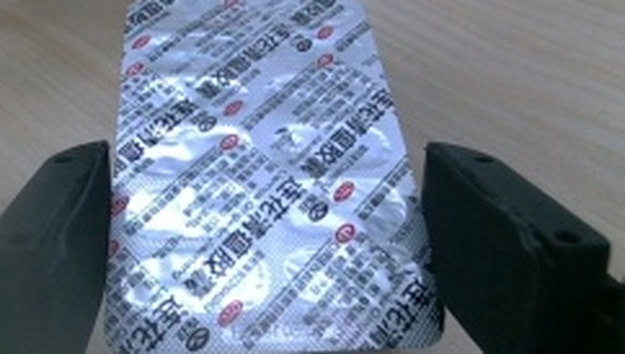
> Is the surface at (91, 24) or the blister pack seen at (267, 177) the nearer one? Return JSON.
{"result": "blister pack seen at (267, 177)"}
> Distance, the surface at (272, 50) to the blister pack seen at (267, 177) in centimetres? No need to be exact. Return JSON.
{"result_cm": 3}
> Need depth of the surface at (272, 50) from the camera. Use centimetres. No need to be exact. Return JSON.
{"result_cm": 11}
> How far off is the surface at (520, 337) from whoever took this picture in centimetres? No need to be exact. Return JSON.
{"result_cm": 8}
